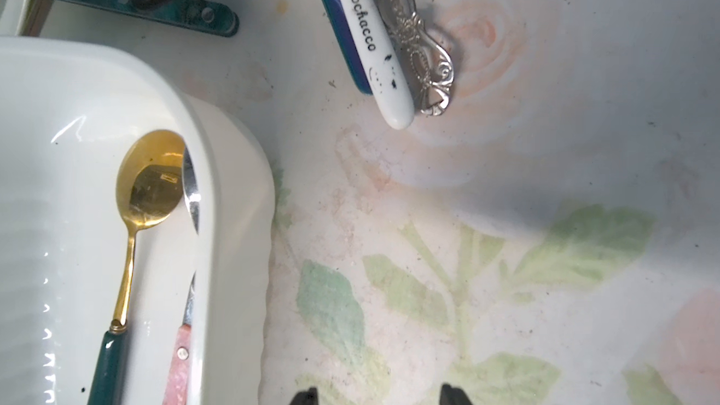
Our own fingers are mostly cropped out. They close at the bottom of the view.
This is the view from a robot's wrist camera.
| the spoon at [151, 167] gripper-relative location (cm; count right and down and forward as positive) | (-11.1, -1.2, 11.1) |
